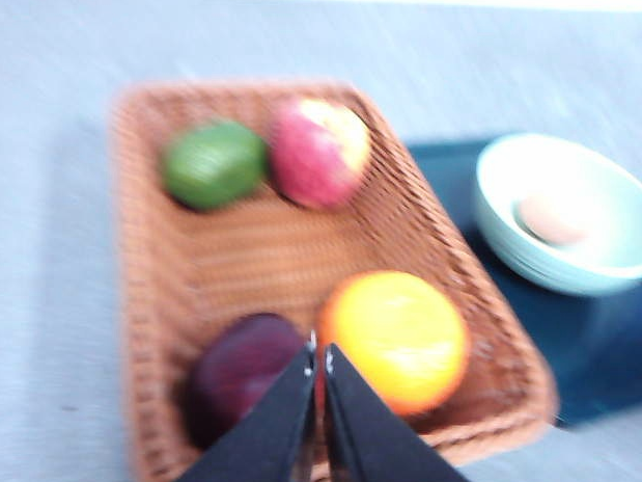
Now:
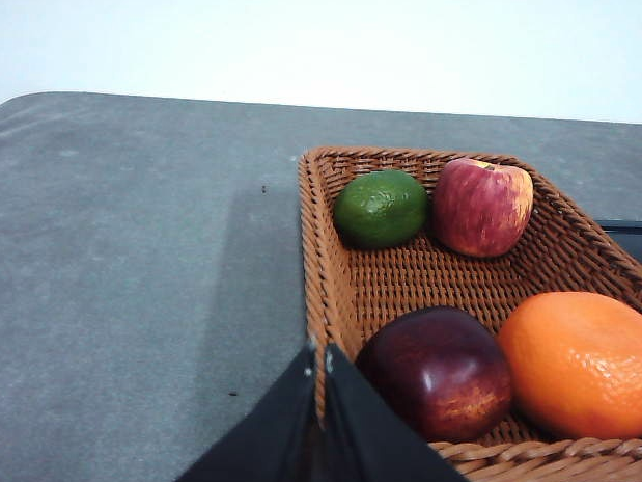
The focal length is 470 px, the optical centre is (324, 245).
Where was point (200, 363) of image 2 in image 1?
[25, 378]
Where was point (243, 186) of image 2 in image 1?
[59, 123]
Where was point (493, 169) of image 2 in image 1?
[326, 123]
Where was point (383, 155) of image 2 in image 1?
[215, 95]
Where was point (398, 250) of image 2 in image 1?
[239, 206]
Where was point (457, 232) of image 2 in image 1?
[297, 189]
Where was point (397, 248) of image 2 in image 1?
[238, 203]
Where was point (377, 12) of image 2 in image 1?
out of view
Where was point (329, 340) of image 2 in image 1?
[142, 382]
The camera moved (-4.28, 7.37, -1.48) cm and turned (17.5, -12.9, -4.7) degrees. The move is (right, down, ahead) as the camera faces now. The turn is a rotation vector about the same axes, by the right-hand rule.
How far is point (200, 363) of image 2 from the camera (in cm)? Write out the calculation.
In image 1: (25, 378)
Lens distortion: small
Without the rotation = (25, 378) rotated by (-17.5, 12.9, 4.7) degrees = (115, 503)
Shift in y = 503 - 363 = 140 px
Pixels from centre = 503 - 245 = 258 px
Depth = (focal length * move down - pixels from centre * move ahead) / shift = (470 * 7.37 - 258 * (-1.48)) / 140 = (3463.9 - (-381.84)) / 140 = 3845.74 / 140 = 27.5 cm
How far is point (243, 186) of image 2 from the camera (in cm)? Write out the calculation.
In image 1: (59, 123)
Lens distortion: small
Without the rotation = (59, 123) rotated by (-17.5, 12.9, 4.7) degrees = (195, 259)
Shift in y = 259 - 186 = 73 px
Pixels from centre = 259 - 245 = 14 px
Depth = (focal length * move down - pixels from centre * move ahead) / shift = (470 * 7.37 - 14 * (-1.48)) / 73 = (3463.9 - (-20.72)) / 73 = 3484.62 / 73 = 47.7 cm
